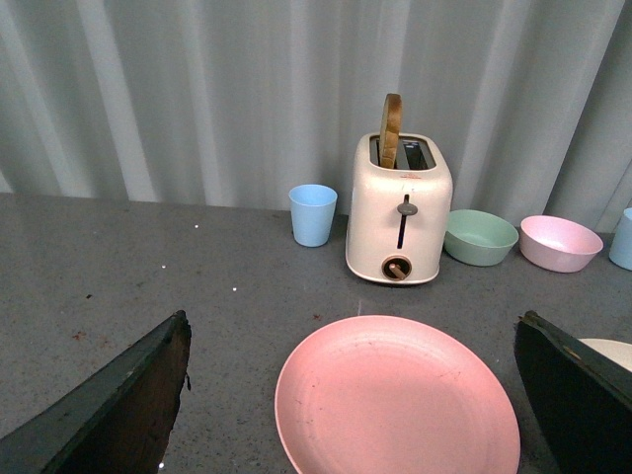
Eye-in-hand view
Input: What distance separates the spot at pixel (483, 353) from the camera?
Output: 471 millimetres
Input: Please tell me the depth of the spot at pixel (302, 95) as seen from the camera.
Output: 632 millimetres
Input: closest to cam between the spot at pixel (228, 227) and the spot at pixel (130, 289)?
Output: the spot at pixel (130, 289)
